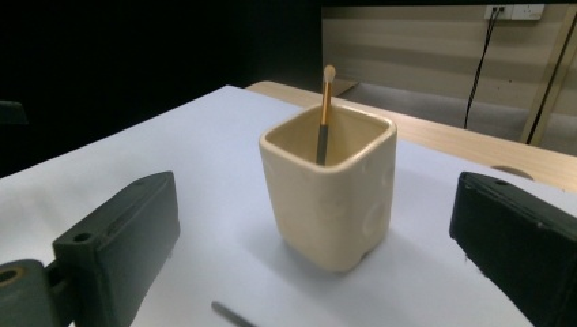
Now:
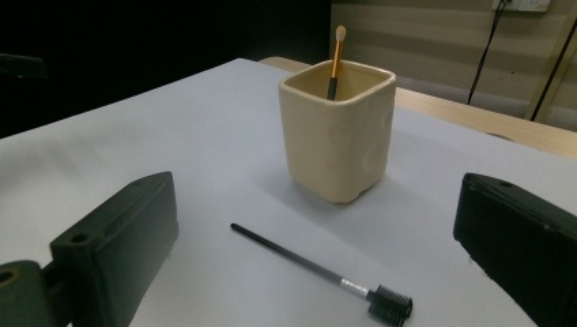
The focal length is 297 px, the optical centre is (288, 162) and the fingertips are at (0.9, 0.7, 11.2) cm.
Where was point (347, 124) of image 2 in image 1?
[341, 192]
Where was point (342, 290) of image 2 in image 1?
out of view
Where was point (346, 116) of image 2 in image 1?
[339, 183]
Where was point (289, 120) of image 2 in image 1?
[273, 181]
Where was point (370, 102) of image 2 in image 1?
[368, 163]
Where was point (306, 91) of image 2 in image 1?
[291, 151]
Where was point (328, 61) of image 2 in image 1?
[317, 105]
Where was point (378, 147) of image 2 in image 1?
[380, 207]
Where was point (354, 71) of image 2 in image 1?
[348, 116]
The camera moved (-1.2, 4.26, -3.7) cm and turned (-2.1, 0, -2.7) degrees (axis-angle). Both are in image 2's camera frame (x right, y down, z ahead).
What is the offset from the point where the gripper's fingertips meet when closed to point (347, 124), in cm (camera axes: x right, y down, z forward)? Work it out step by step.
In image 1: (341, 192)
Lens distortion: small
With the camera's turn undone = (341, 192) rotated by (2.1, 0, 2.7) degrees = (340, 183)
Disparity in y = 183 − 124 = 59 px
Pixels from centre = 183 − 162 = 21 px
Depth = (focal length × move down − pixels from centre × move ahead) / disparity = (297 × 4.26 − 21 × (-3.7)) / 59 = (1265.22 − (-77.7)) / 59 = 1342.92 / 59 = 22.8 cm
Right of the camera = (x − centre x) × depth / focal length = (347 − 288) × 22.8 / 297 = 4.5 cm
Down from the camera = (y − centre y) × depth / focal length = (124 − 162) × 22.8 / 297 = -2.9 cm
Offset = (right, down, depth) − fingertips = (4.5, -2.9, 22.8) − (0.9, 0.7, 11.2) = (3.6, -3.6, 11.6) cm
Between the fingers? no
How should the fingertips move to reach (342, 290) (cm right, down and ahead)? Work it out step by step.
In image 1: out of view, so can't triangulate
Depth ≈ 21.8 cm
Right of the camera = (x − centre x) × depth / focal length = (342 − 288) × 21.8 / 297 = 4.0 cm
Down from the camera = (y − centre y) × depth / focal length = (290 − 162) × 21.8 / 297 = 9.4 cm
Offset = (right, down, depth) − fingertips = (4.0, 9.4, 21.8) − (0.9, 0.7, 11.2) = (3.1, 8.7, 10.6) cm
Between the fingers? no
